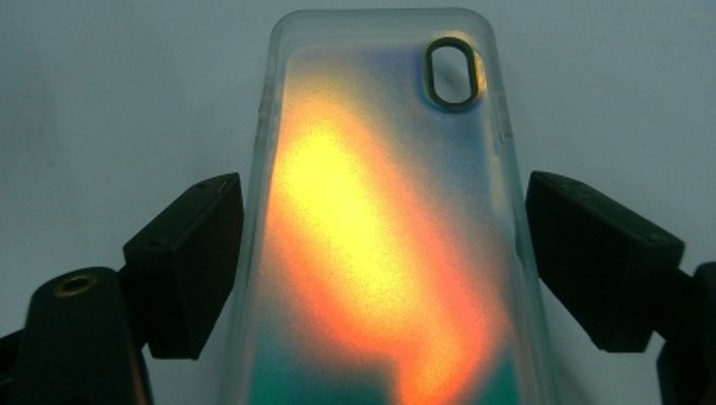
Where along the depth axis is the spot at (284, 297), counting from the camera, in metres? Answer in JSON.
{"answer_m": 0.08}
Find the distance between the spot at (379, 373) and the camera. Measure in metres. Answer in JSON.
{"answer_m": 0.07}
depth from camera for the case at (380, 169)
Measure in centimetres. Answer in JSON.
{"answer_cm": 9}
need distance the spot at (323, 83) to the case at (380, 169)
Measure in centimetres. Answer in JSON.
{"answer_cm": 3}
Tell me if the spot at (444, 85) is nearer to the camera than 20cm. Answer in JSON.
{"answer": true}
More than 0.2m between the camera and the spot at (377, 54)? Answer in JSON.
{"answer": false}
